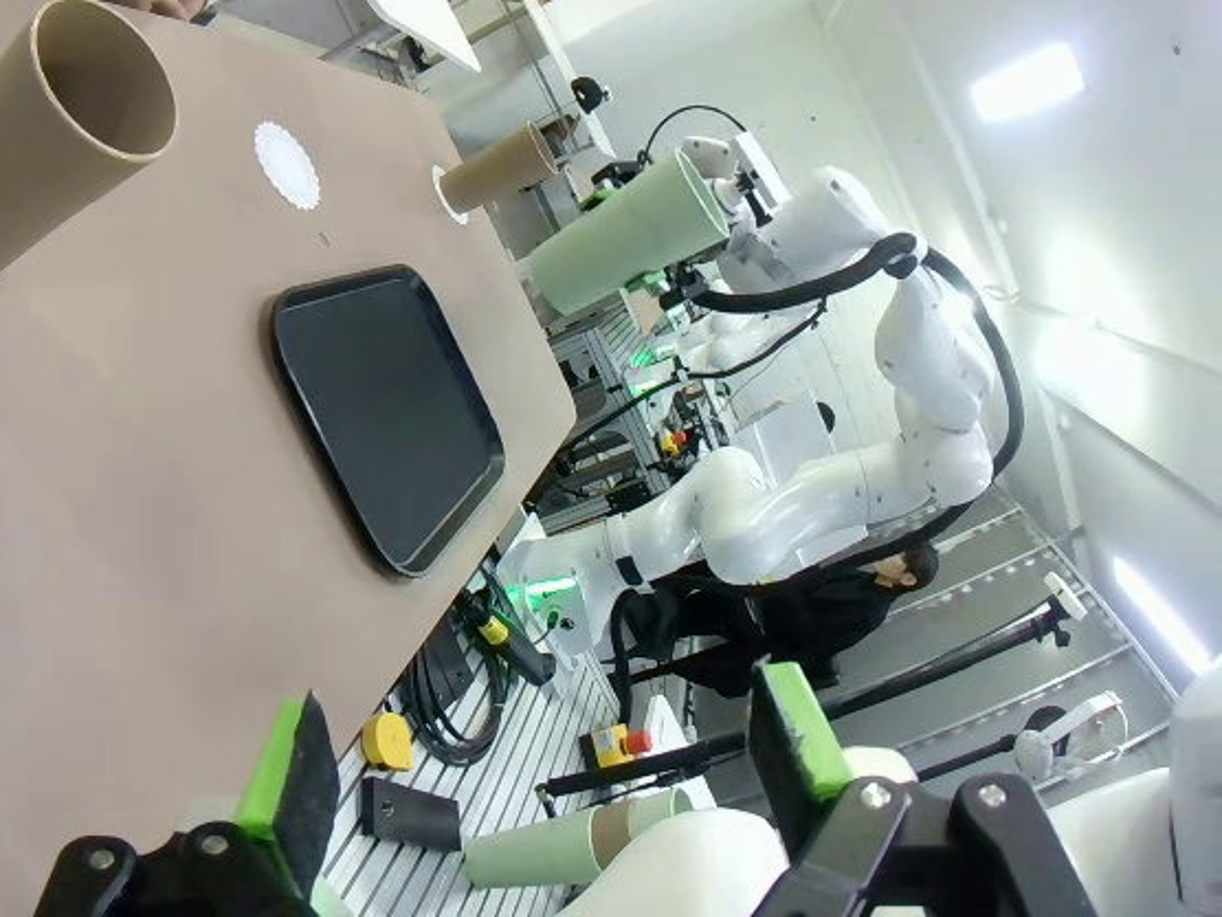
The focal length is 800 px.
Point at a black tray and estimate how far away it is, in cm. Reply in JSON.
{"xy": [379, 379], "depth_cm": 73.6}
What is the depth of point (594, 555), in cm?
116.0
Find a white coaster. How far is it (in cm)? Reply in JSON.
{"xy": [286, 163], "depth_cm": 72.7}
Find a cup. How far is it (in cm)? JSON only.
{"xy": [91, 82], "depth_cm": 31.8}
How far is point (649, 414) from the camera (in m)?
2.750
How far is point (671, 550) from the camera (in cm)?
112.8
